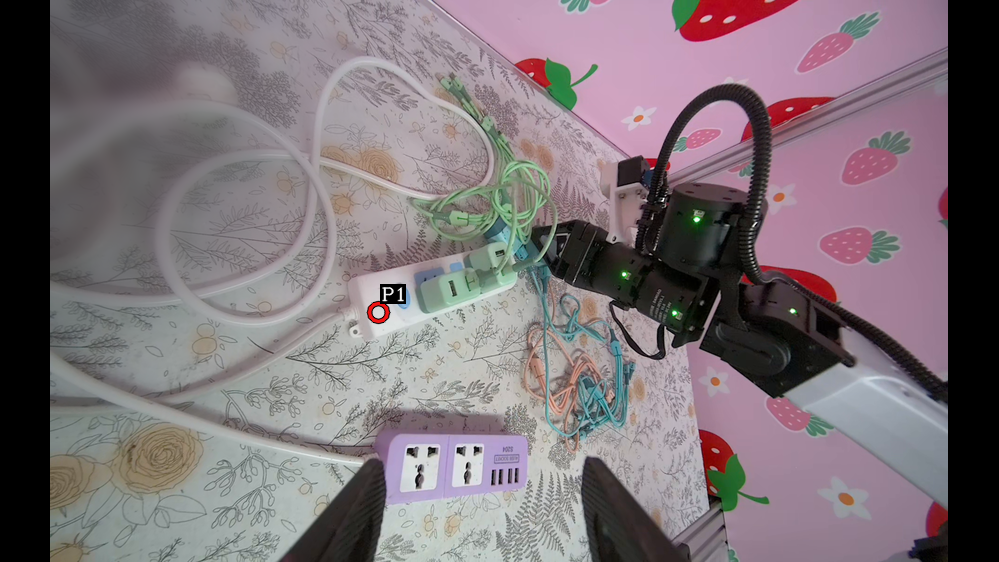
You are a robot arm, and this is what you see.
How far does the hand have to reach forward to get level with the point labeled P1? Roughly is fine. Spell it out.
one hundred sixty-three millimetres
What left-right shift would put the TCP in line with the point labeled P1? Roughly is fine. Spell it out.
left by ninety-two millimetres
